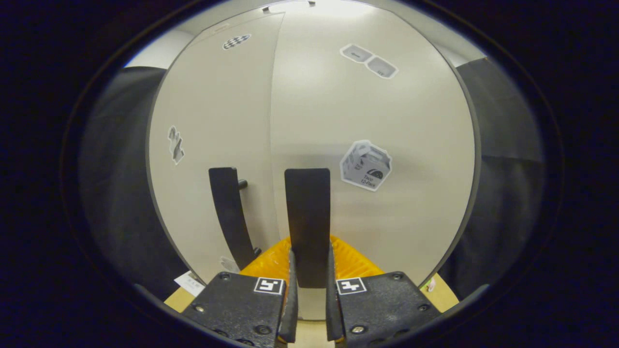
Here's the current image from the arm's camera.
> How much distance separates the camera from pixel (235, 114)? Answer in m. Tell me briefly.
About 0.141 m from the camera.
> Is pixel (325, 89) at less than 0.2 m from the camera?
Yes.
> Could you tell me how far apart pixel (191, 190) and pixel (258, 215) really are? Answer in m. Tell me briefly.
Estimated: 0.108 m.
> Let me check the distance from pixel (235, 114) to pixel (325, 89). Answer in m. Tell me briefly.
It comes to 0.098 m.
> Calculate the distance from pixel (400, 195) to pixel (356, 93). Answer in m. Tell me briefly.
Close to 0.119 m.
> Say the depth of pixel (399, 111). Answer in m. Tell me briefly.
Its depth is about 0.117 m.
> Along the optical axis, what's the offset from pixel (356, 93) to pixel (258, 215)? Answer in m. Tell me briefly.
Around 0.047 m, I think.
